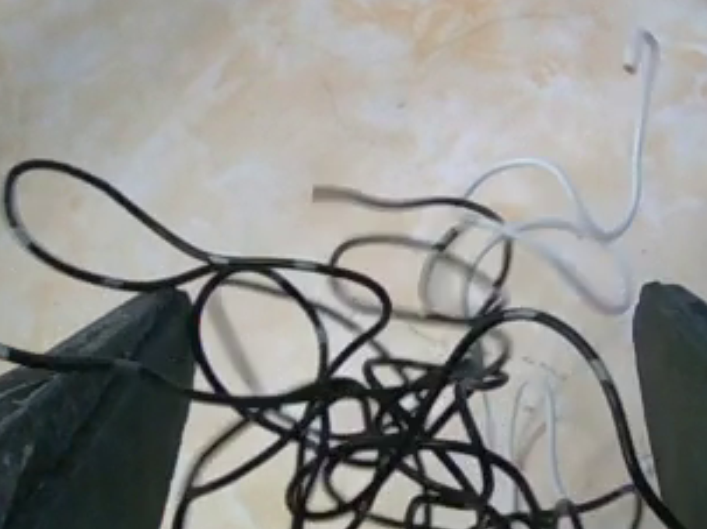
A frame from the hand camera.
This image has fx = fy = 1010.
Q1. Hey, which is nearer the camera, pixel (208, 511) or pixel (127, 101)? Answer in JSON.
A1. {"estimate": "pixel (208, 511)"}

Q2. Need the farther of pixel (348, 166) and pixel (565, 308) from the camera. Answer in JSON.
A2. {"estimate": "pixel (348, 166)"}

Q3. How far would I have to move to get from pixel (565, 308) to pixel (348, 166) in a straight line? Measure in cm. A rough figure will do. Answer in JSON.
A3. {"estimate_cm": 9}

